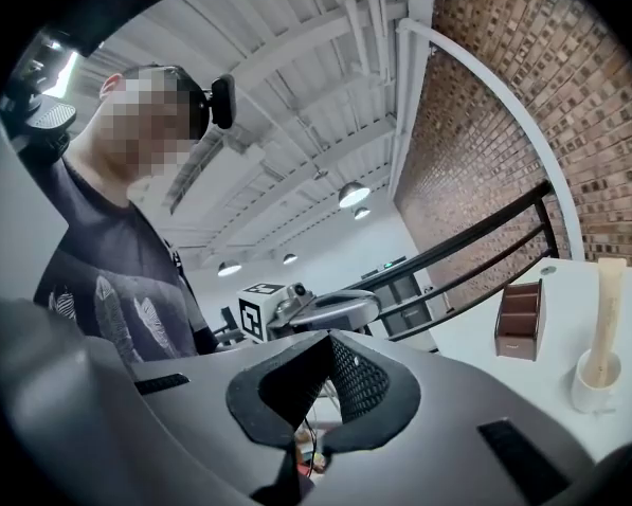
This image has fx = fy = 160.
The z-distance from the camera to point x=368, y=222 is 4.78 metres.
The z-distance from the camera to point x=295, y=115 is 1.44 metres.
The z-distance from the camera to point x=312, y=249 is 5.25 metres.
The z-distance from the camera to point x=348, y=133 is 2.19 metres.
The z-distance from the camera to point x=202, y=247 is 3.55 metres.
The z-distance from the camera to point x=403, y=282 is 5.26 metres.
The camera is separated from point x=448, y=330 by 0.39 metres.
